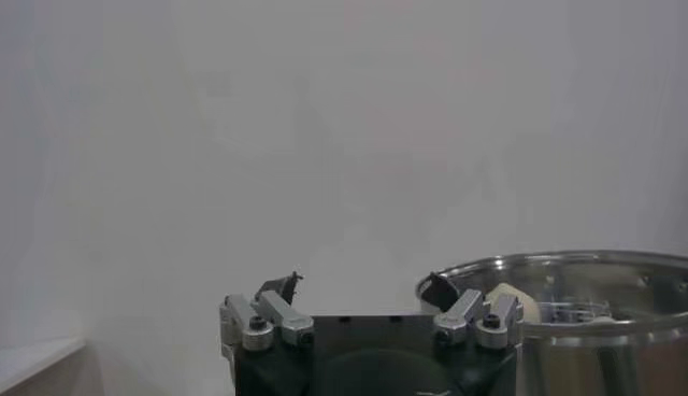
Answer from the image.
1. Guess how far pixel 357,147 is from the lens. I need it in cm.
69.0cm
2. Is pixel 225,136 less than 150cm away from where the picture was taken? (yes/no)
yes
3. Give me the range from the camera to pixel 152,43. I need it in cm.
64.4cm
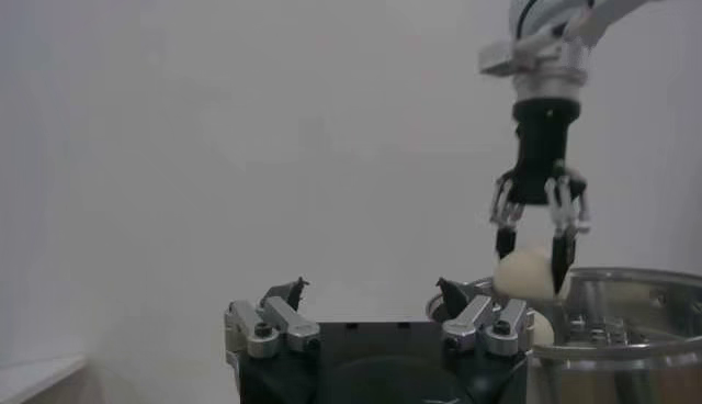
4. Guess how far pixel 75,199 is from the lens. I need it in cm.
65.2cm
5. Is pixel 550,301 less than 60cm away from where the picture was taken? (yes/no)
yes
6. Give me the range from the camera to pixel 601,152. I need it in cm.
77.6cm
